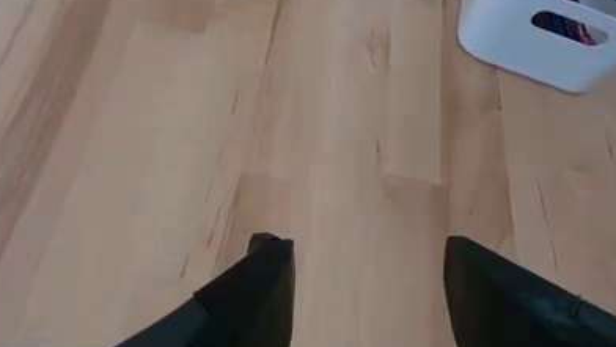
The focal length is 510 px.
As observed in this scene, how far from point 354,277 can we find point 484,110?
17.8 centimetres

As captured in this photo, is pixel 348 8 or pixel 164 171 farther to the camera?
pixel 348 8

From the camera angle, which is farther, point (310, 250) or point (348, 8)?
point (348, 8)

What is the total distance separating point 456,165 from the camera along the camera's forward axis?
358 millimetres

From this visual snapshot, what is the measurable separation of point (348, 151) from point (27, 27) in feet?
0.76

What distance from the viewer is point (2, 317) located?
25.8 centimetres

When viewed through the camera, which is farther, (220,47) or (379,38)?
(379,38)

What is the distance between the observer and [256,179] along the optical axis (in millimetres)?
323

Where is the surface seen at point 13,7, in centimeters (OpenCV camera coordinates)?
(-20.0, -11.3, 35.3)

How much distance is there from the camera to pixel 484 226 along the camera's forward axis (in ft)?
1.11

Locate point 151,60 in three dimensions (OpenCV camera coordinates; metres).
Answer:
(-0.106, -0.077, 0.353)

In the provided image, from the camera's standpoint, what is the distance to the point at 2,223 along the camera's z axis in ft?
0.92

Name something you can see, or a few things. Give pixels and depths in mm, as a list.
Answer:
- bin (508, 21): 388 mm

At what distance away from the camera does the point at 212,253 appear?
29.5 cm

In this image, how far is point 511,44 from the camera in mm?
400

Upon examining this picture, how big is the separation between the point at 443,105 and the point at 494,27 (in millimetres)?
77

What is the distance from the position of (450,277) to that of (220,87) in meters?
0.28

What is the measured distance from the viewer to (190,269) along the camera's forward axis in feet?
0.94
